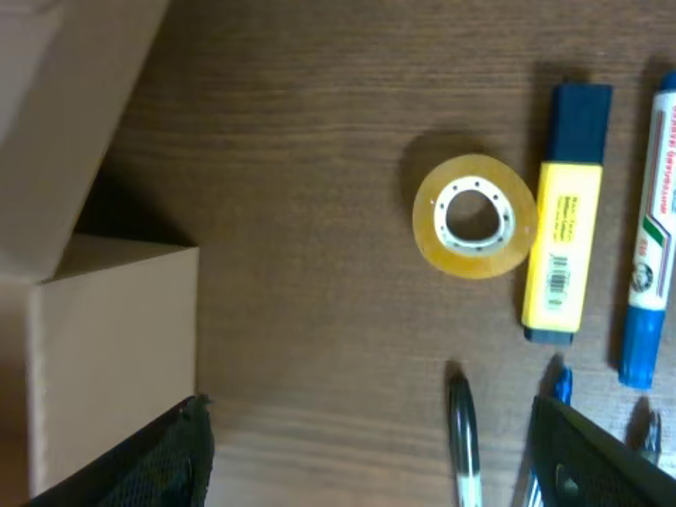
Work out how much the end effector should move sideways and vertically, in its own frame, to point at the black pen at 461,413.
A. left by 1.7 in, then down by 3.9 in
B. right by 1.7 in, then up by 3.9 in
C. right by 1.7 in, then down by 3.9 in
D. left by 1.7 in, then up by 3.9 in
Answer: C. right by 1.7 in, then down by 3.9 in
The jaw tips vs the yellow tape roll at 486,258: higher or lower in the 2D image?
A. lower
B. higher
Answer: A. lower
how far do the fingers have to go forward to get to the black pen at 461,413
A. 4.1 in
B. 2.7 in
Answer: A. 4.1 in
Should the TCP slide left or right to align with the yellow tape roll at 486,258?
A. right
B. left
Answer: A. right
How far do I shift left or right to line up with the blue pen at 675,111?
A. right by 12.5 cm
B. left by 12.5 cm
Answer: A. right by 12.5 cm
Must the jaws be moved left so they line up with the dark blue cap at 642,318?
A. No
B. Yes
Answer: A. No
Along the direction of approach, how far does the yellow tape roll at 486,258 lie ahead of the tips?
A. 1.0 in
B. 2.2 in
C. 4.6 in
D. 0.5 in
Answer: C. 4.6 in
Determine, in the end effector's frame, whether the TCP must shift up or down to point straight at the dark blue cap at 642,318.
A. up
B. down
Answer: B. down
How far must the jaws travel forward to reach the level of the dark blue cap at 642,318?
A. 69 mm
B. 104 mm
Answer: B. 104 mm
